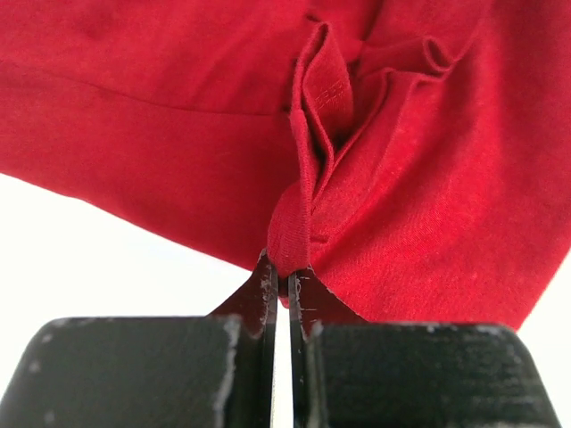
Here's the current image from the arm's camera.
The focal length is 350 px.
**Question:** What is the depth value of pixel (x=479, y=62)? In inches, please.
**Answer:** 7.0 inches

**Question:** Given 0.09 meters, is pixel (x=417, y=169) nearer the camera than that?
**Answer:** No

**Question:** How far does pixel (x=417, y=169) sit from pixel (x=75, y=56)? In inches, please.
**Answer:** 7.2 inches

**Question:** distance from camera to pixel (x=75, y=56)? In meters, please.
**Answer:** 0.175 meters

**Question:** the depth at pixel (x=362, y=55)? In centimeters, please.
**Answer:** 17.6 centimeters

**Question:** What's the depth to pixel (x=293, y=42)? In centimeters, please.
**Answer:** 17.5 centimeters

